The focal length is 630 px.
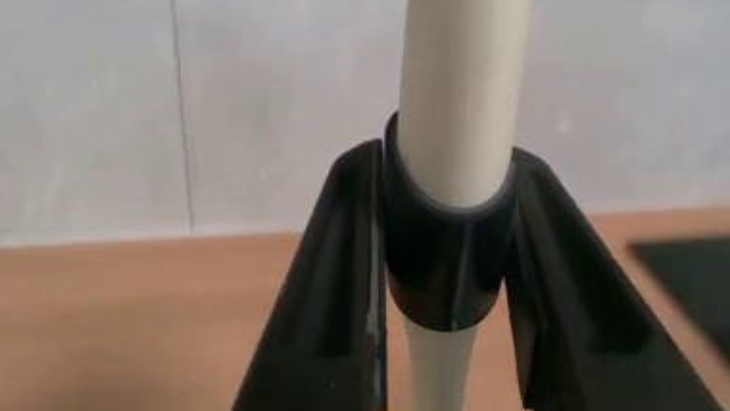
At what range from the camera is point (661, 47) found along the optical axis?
70.6 cm

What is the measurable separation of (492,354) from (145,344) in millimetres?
297

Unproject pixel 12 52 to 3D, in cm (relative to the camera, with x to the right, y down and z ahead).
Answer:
(-31.7, -13.8, 56.8)

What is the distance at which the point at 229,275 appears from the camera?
2.010ft

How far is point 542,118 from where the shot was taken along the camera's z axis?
727 mm

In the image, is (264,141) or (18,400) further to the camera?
(264,141)

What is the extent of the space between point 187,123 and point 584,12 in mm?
440

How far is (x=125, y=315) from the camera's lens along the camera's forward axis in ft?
1.816

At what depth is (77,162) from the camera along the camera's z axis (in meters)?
0.644

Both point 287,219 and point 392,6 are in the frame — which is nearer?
point 392,6

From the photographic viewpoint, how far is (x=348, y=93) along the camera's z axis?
2.159 ft

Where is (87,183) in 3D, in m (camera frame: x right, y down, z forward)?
(-0.289, -0.023, 0.660)

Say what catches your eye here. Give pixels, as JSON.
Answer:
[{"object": "cream-white utensil", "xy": [463, 16]}]

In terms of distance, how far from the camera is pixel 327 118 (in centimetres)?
67.1

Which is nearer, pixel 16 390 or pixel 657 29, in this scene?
pixel 16 390

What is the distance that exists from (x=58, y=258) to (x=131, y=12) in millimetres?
243

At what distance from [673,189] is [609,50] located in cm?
26.3

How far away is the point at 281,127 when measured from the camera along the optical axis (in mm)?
667
